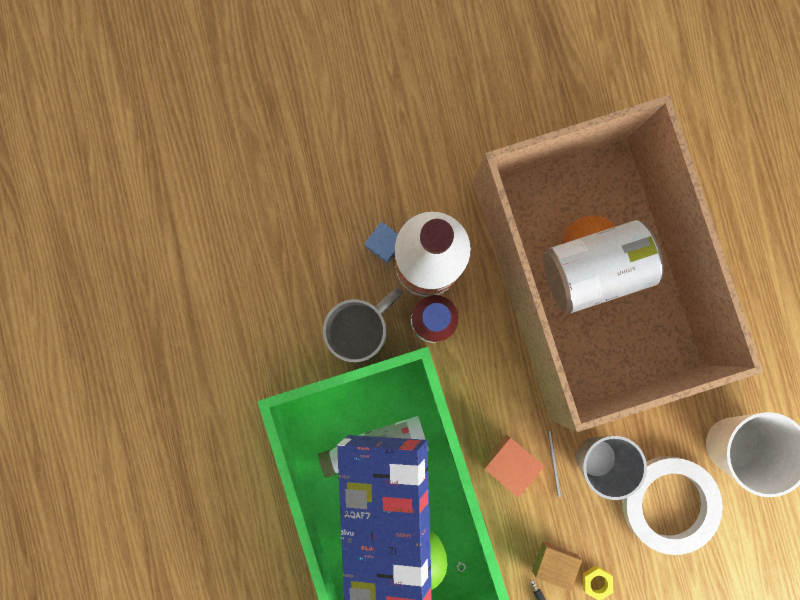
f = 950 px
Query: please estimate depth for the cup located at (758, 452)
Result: ~112.4 centimetres
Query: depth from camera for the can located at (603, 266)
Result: ~99.6 centimetres
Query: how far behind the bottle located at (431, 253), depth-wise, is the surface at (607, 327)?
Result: ~27.1 centimetres
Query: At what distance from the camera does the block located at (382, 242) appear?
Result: ~111.2 centimetres
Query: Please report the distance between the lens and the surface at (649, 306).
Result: ~113.9 centimetres
